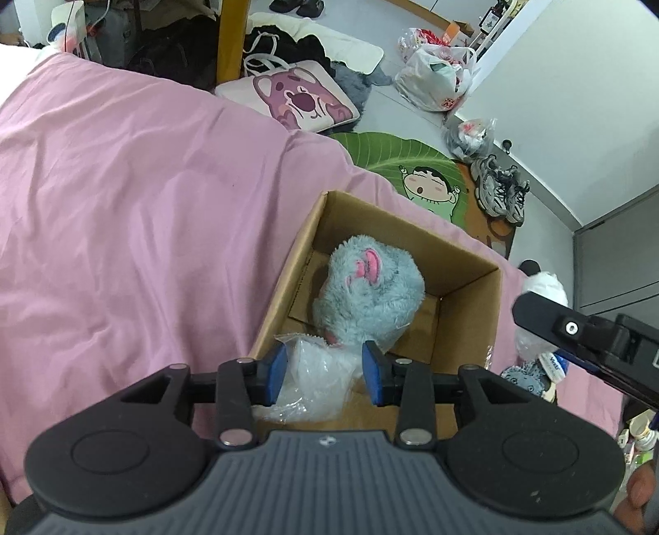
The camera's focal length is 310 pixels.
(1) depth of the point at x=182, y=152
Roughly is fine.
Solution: About 11in
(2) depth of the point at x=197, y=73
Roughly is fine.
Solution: About 28in
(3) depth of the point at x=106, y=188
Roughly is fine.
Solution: About 10in
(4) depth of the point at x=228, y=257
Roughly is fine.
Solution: About 10in
